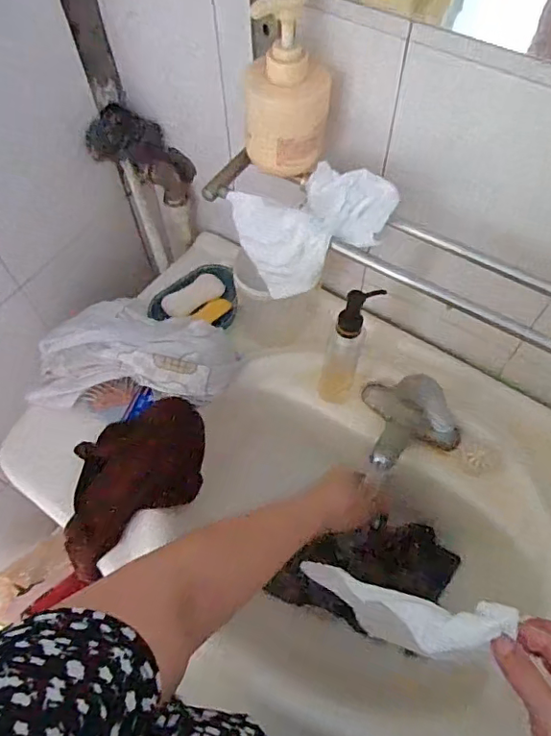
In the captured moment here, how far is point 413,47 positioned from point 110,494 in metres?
0.52

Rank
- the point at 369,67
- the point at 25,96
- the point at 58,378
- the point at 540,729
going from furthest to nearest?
the point at 58,378 > the point at 25,96 > the point at 369,67 > the point at 540,729

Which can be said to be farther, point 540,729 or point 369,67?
point 369,67

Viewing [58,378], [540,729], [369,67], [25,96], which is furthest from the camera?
[58,378]

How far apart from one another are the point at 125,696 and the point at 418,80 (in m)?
0.49

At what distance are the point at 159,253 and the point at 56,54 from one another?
27.4cm

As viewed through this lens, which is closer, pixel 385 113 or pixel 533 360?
pixel 385 113

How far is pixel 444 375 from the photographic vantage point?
2.176 feet

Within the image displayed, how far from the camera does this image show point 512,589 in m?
0.61

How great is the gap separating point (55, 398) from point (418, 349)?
0.45 metres

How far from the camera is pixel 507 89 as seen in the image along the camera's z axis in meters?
0.44

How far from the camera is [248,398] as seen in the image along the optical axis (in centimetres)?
65.2

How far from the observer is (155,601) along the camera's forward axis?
1.250 ft

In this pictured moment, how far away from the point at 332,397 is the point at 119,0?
50.2cm

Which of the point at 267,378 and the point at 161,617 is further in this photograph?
the point at 267,378

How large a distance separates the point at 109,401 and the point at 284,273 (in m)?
0.28

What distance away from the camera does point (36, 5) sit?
52.3 centimetres

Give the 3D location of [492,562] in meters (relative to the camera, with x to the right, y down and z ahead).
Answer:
(0.253, 0.227, 0.627)

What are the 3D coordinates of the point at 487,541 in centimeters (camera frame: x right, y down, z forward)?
(24.9, 20.4, 63.3)

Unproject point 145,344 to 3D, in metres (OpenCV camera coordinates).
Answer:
(-0.146, -0.026, 0.605)

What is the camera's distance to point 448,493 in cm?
66.1

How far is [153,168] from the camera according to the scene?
71.1 centimetres

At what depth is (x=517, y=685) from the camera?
0.36 metres
